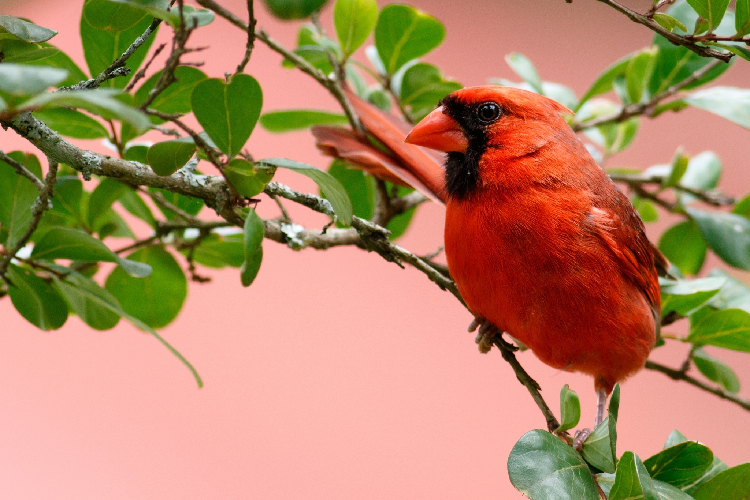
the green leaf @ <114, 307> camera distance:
25 centimetres.
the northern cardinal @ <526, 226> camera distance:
28 centimetres.
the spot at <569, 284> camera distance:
27 centimetres.
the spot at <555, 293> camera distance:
27 centimetres.
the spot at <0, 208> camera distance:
25 centimetres.
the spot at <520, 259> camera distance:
27 centimetres.
